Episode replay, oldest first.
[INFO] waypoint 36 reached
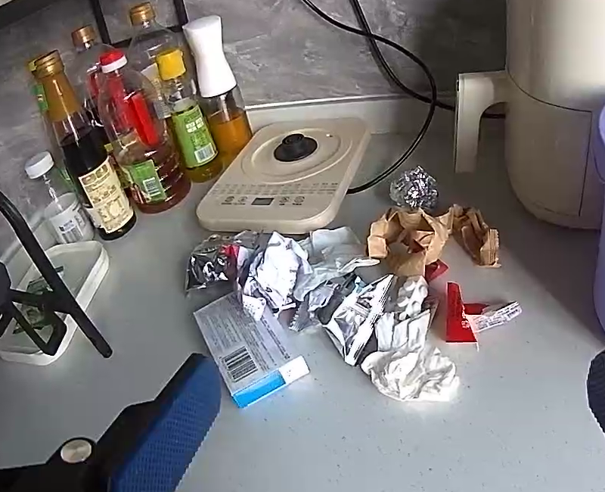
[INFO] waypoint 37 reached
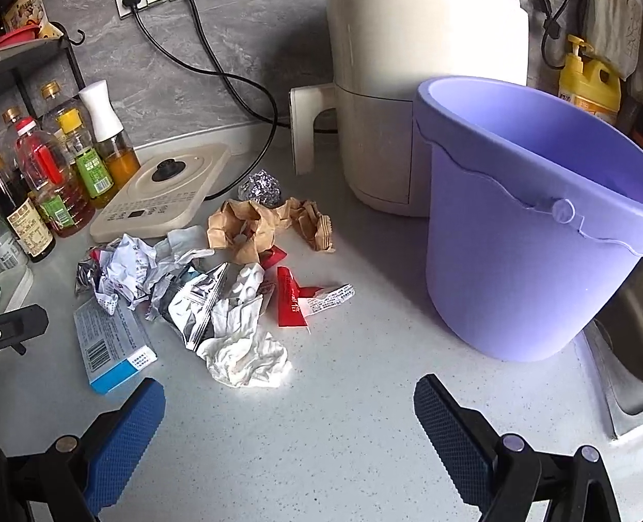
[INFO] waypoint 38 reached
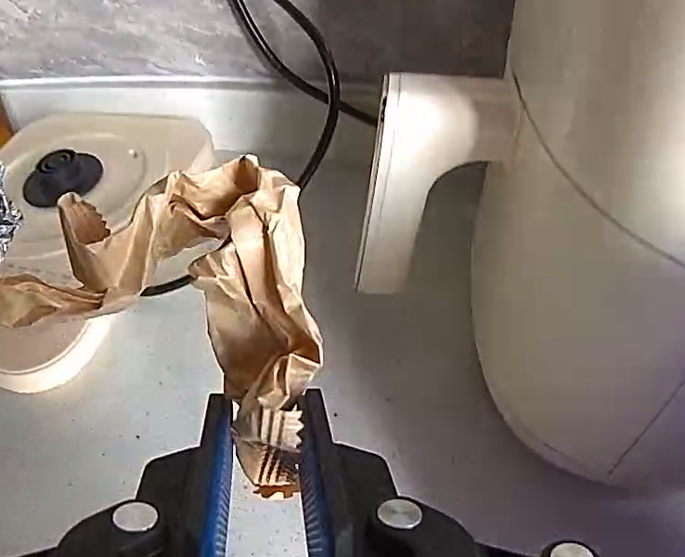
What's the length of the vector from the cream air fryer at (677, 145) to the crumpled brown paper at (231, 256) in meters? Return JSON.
{"answer_m": 0.112}

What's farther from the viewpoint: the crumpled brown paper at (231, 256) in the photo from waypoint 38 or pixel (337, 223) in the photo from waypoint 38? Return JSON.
{"answer": "pixel (337, 223) in the photo from waypoint 38"}

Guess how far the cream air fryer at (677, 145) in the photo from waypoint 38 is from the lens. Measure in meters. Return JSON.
{"answer_m": 0.124}

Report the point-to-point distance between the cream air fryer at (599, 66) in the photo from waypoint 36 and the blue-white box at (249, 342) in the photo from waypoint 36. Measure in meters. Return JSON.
{"answer_m": 0.353}

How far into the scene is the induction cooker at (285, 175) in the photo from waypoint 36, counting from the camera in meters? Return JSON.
{"answer_m": 0.545}

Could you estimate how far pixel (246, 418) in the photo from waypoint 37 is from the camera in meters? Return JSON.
{"answer_m": 0.197}

